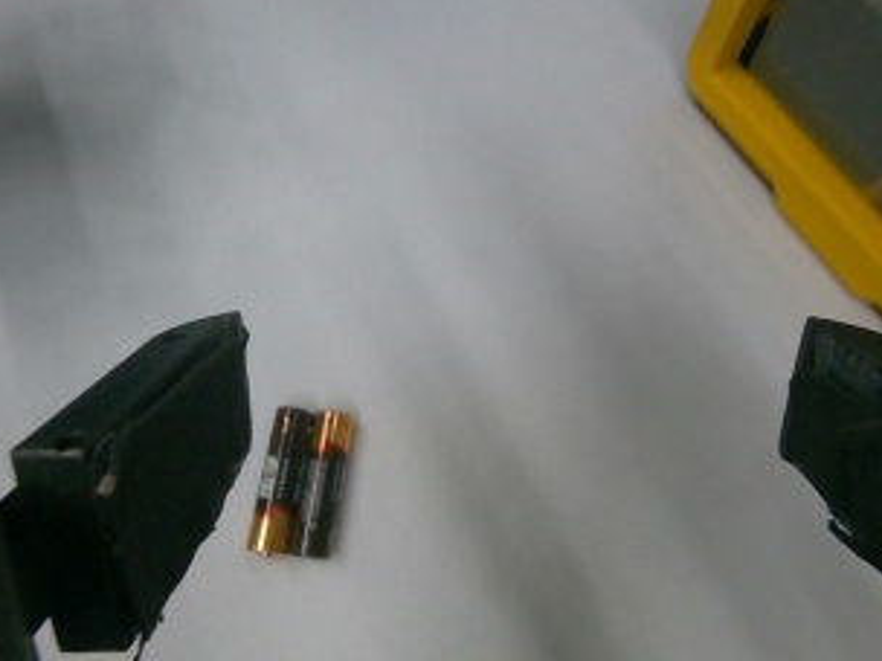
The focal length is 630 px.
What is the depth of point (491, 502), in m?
0.225
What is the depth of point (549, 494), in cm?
22.7
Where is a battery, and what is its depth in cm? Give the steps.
Position in the image: (282, 474)
Endpoints: (269, 556), (297, 411)
Apparent size = sqrt((297 - 269)**2 + (556 - 411)**2) = 148 px
Physical size ~ 4.8 cm
Distance from the camera = focal length * physical size / apparent size = 630 * 4.8 / 148 = 20.4 cm
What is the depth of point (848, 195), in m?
0.249
